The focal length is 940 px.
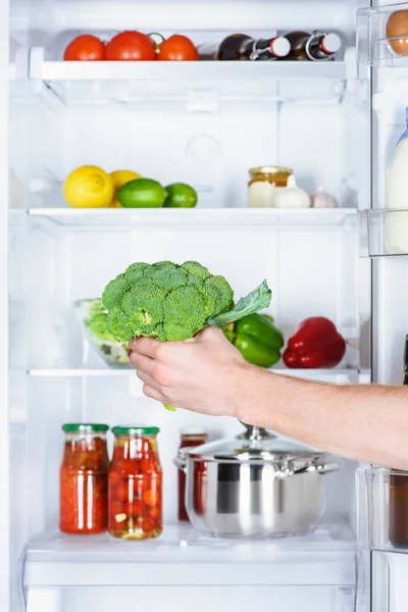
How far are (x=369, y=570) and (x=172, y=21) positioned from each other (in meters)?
1.40

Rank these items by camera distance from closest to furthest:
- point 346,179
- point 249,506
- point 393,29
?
1. point 393,29
2. point 249,506
3. point 346,179

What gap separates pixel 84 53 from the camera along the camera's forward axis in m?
2.14

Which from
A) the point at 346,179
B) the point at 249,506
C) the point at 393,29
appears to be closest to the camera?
the point at 393,29

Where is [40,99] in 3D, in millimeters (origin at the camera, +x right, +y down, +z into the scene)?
(-376, -474, 2170)

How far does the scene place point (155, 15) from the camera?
2.37 metres

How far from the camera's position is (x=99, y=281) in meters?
2.42

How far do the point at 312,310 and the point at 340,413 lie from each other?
1.20 metres

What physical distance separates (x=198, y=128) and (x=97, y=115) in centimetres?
26

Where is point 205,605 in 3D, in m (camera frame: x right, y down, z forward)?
(0.00, 0.73, 2.29)

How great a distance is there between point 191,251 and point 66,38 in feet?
2.02

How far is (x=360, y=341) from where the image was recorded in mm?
2033

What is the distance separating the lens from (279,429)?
1.27m

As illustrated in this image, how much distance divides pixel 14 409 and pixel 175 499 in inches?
22.0

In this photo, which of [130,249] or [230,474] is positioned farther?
[130,249]

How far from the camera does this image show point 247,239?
95.2 inches

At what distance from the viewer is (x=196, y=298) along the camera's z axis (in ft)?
4.12

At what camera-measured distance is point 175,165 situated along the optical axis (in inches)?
95.5

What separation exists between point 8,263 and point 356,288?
0.84 meters

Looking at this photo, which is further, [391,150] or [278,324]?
[278,324]

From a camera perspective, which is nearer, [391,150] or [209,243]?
[391,150]

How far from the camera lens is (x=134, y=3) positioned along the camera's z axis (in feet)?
7.64

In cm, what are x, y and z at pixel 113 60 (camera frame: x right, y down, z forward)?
(-20, -55, 212)
